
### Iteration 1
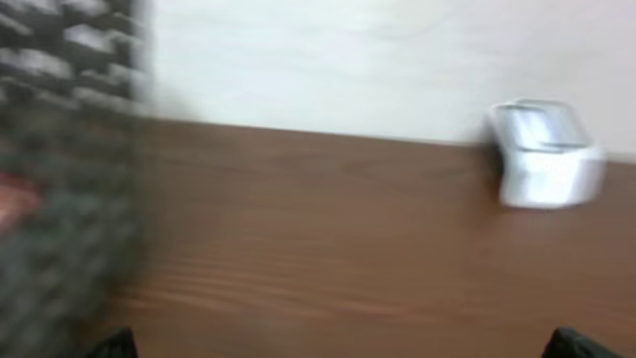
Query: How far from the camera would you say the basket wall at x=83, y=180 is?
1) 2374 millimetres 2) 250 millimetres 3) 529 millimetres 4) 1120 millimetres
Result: 2

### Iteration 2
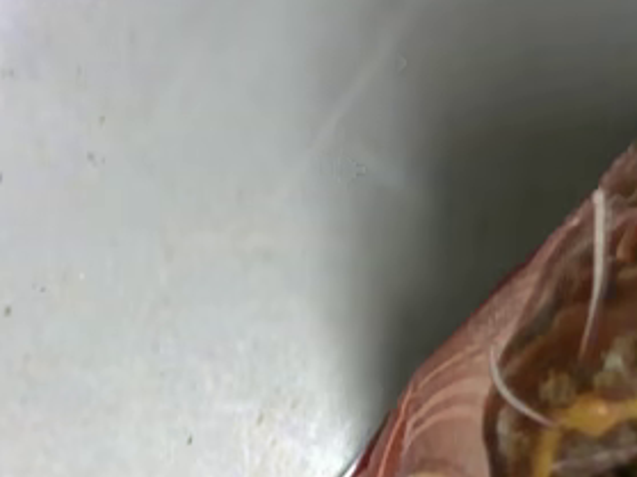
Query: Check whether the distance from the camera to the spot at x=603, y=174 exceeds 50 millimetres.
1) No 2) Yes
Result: 2
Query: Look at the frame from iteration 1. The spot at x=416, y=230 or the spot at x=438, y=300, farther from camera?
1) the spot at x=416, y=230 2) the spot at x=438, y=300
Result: 1
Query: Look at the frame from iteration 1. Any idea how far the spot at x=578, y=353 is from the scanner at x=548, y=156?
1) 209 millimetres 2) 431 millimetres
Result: 2

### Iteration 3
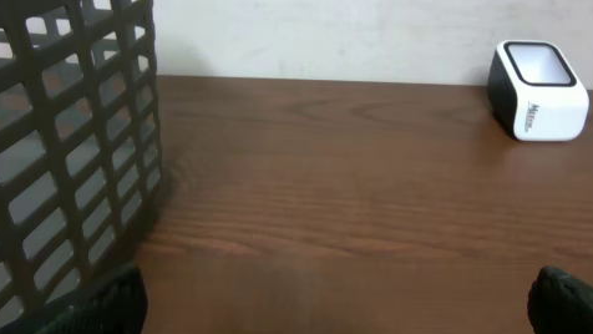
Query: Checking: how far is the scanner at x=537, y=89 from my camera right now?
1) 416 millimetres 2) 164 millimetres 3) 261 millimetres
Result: 1
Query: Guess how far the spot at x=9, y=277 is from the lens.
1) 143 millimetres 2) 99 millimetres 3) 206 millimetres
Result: 3
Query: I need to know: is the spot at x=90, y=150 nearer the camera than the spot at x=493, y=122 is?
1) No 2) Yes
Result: 2
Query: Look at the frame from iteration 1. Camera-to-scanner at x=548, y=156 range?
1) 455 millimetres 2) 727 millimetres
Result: 1
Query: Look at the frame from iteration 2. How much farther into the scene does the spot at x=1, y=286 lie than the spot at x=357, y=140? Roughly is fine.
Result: 21 millimetres
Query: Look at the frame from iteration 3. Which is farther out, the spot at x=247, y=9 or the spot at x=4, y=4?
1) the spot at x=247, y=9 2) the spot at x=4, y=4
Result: 1
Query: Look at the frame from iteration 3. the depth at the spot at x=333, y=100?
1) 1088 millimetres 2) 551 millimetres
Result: 2
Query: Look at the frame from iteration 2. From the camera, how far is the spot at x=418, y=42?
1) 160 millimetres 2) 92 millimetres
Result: 2
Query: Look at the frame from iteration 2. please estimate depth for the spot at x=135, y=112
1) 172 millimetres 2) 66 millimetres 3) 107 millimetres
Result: 3
